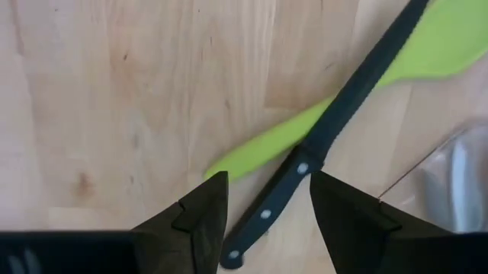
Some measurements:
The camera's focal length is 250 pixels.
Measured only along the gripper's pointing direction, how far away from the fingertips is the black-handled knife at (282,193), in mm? 37 mm.
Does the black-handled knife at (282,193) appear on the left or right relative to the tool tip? Right.
